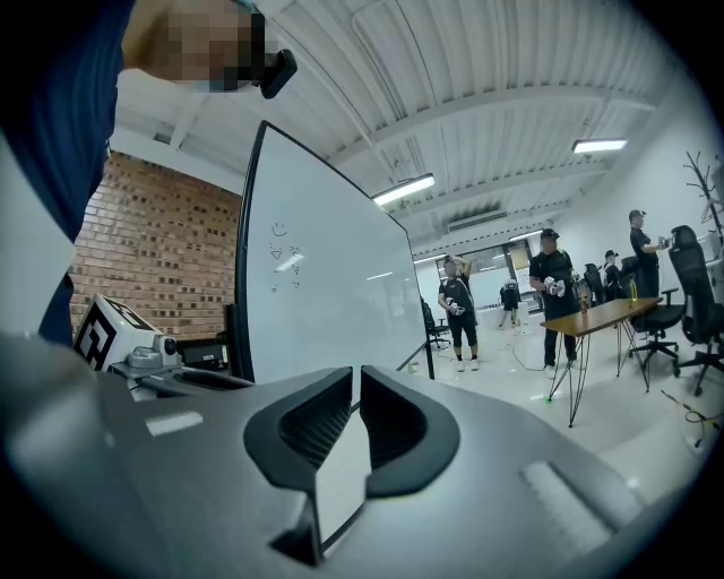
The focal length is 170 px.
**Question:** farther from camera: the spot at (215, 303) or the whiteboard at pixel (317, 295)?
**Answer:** the spot at (215, 303)

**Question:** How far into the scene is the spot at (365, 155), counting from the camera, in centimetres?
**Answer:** roughly 141.8 cm

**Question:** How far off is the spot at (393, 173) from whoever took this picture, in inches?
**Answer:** roughly 71.9 in

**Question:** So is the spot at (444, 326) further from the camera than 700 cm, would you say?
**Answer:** no

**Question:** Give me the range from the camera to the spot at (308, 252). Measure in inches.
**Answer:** roughly 16.5 in

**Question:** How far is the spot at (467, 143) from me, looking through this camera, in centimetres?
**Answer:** roughly 141.3 cm

